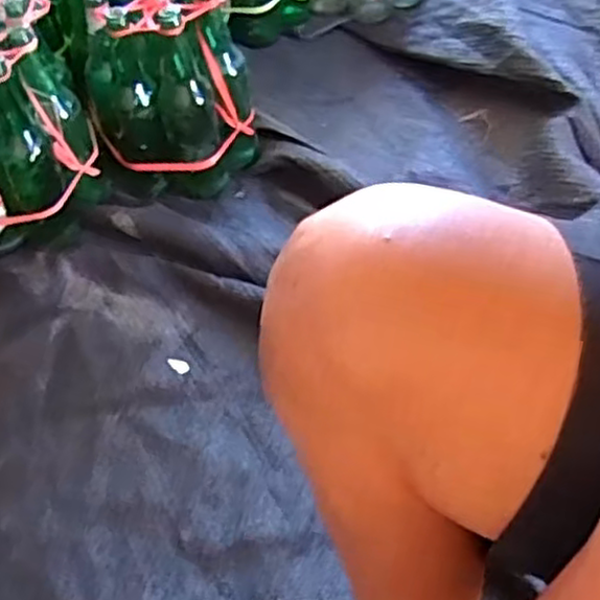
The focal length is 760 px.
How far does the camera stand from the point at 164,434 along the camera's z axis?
2.721 feet

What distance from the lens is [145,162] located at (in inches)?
38.77

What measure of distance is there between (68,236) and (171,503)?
1.340ft

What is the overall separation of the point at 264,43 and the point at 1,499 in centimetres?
83.6

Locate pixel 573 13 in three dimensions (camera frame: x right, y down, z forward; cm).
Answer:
(45.2, -48.1, 130.9)

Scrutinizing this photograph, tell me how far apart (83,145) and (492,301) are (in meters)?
0.749

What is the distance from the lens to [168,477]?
801 millimetres

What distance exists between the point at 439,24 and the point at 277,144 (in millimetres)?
371

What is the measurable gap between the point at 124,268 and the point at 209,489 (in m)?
0.322

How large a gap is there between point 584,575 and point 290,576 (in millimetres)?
486

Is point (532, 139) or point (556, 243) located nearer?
point (556, 243)

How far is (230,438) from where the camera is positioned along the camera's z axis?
0.830 m

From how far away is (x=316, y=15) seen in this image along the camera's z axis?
4.299 ft

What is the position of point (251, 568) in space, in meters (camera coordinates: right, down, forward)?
(-0.050, 0.262, 0.743)

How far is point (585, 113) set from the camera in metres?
1.039

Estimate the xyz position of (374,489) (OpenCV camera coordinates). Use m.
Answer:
(0.037, 0.097, 0.396)

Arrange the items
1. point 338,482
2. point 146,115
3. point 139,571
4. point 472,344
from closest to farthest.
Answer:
point 472,344, point 338,482, point 139,571, point 146,115

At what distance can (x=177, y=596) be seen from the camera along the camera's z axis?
2.381ft

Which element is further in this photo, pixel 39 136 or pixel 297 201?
pixel 297 201

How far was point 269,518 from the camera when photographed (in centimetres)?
77.2

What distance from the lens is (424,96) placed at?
3.869ft

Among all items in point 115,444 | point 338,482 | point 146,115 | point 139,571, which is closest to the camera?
point 338,482

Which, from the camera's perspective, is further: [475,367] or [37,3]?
[37,3]
